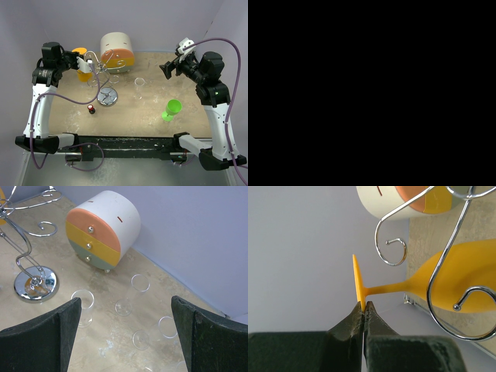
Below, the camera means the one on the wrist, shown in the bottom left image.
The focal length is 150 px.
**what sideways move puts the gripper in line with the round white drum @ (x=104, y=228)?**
left 6.4cm

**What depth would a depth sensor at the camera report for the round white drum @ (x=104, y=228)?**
around 45.9cm

